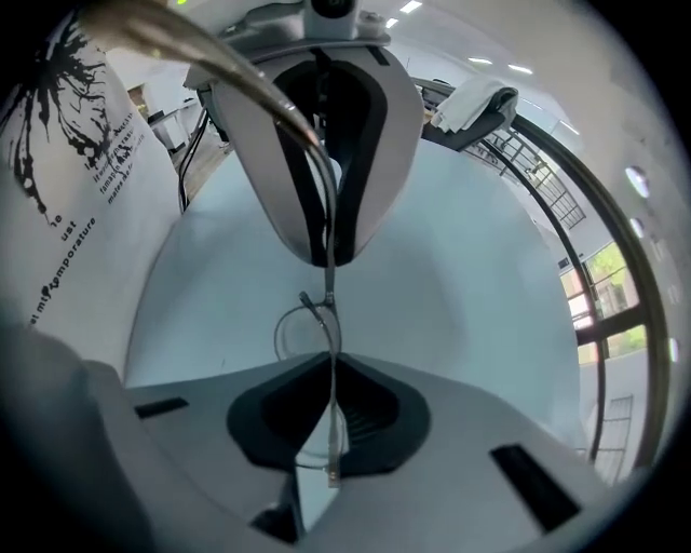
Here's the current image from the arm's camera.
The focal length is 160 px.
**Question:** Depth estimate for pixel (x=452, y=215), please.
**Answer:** 225 mm

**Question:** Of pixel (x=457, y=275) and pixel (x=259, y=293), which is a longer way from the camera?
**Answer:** pixel (x=457, y=275)

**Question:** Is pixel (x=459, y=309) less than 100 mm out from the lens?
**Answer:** no

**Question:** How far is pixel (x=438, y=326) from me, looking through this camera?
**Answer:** 145 mm

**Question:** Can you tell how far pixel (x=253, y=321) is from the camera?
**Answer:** 132 mm

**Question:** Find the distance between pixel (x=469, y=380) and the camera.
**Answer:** 121 mm

